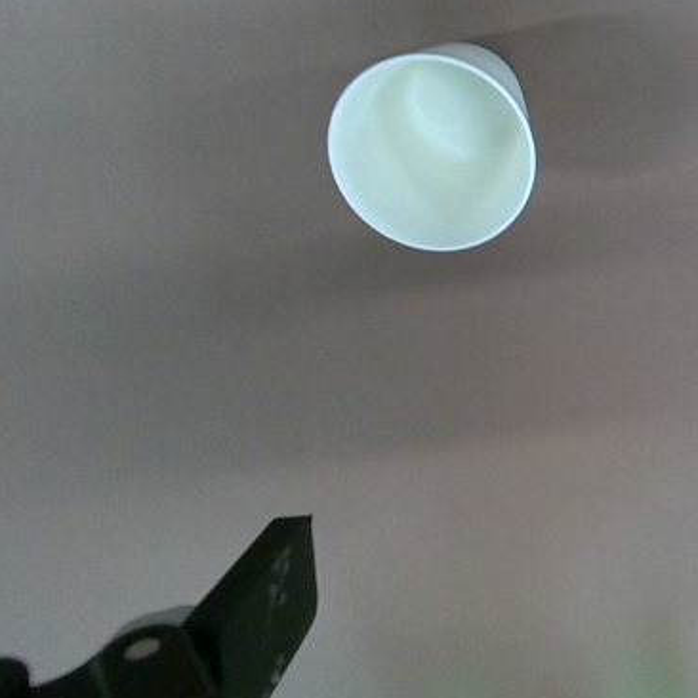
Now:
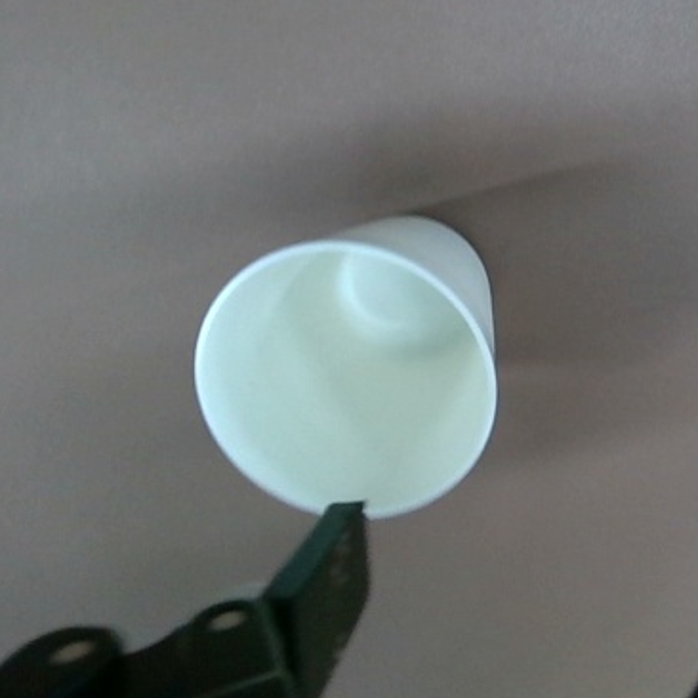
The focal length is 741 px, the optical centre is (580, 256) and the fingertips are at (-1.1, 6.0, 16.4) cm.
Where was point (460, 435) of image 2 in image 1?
[501, 204]
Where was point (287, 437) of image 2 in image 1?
[378, 196]
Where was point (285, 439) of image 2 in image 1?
[377, 197]
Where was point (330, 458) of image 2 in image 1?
[406, 212]
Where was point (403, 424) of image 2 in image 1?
[457, 197]
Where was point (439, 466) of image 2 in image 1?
[484, 223]
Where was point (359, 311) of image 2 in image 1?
[423, 118]
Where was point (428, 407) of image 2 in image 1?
[475, 187]
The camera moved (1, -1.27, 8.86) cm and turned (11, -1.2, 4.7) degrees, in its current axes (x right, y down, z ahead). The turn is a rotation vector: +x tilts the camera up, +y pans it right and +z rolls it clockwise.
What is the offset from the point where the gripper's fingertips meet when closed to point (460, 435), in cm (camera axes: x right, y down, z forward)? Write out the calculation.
Match in image 1: (501, 204)
Lens distortion: small
Corrected for the turn = (501, 204) rotated by (-11, 1.2, -4.7) degrees = (518, 353)
Shift in y = 353 - 435 = -82 px
Pixels from centre = 353 - 256 = 97 px
Depth = (focal length * move down - pixels from centre * move ahead) / shift = (741 * (-1.27) - 97 * 8.86) / (-82) = (-941.07 - 859.42) / (-82) = -1800.49 / (-82) = 22.0 cm
Right of the camera = (x - centre x) * depth / focal length = (460 - 580) * 22.0 / 741 = -3.6 cm
Down from the camera = (y - centre y) * depth / focal length = (435 - 256) * 22.0 / 741 = 5.3 cm
From the fingertips = (right, down, depth) - fingertips = (-3.6, 5.3, 22.0) - (-1.1, 6.0, 16.4) = (-2.5, -0.7, 5.6) cm
Between the fingers? no
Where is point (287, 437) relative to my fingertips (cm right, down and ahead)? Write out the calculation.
Match in image 1: (378, 196)
Lens distortion: small
Corrected for the turn = (378, 196) rotated by (-11, 1.2, -4.7) degrees = (395, 355)
Shift in x = 395 - 287 = 108 px
Pixels from centre = 395 - 580 = -185 px
Depth = (focal length * move right - pixels from centre * move ahead) / shift = (741 * 1 - (-185) * 8.86) / 108 = (741 - (-1639.1)) / 108 = 2380.1 / 108 = 22.0 cm
Right of the camera = (x - centre x) * depth / focal length = (287 - 580) * 22.0 / 741 = -8.7 cm
Down from the camera = (y - centre y) * depth / focal length = (437 - 256) * 22.0 / 741 = 5.4 cm
From the fingertips = (right, down, depth) - fingertips = (-8.7, 5.4, 22.0) - (-1.1, 6.0, 16.4) = (-7.6, -0.6, 5.6) cm
Between the fingers? no
